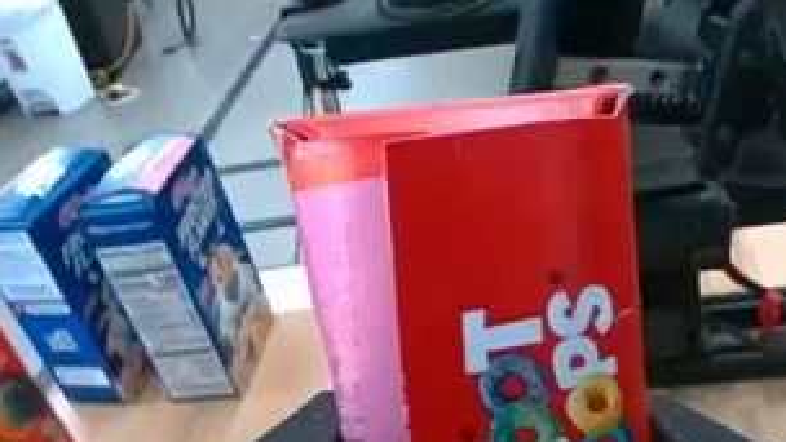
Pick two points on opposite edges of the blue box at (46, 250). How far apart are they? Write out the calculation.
Physical size ≈ 12.9 cm
Endpoints: (31, 163), (74, 400)
Size in pixels = sqrt((74 - 31)^2 + (400 - 163)^2) = 241 px
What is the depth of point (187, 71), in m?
3.92
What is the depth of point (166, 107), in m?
3.61
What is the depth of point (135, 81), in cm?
394.8
